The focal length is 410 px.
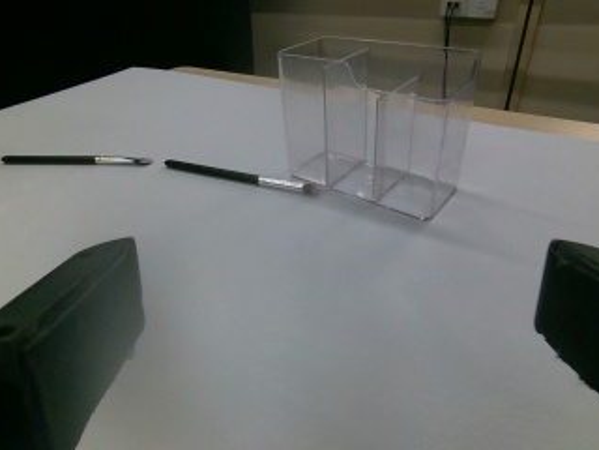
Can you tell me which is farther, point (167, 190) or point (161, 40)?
point (161, 40)

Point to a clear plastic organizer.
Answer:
(379, 120)

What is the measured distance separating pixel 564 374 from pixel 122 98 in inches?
22.47

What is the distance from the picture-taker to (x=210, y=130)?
0.44 meters

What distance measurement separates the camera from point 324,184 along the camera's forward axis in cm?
32.3

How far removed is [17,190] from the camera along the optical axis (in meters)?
0.36

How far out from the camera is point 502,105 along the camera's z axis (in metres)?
1.42

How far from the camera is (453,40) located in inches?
54.17

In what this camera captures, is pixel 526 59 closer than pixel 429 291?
No

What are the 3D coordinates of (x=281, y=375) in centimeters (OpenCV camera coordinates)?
(-0.8, 7.1, 19.1)

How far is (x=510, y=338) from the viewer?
198 millimetres

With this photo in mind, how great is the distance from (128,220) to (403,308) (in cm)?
21.2

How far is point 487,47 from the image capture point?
134.2 centimetres

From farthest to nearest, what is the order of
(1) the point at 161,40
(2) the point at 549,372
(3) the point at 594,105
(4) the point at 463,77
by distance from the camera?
1. (3) the point at 594,105
2. (1) the point at 161,40
3. (4) the point at 463,77
4. (2) the point at 549,372

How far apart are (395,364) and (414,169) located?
0.422 ft

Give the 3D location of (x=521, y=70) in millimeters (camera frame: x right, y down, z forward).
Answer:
(733, -510, 1332)

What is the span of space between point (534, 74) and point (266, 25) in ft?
3.43

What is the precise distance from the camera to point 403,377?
7.29 inches
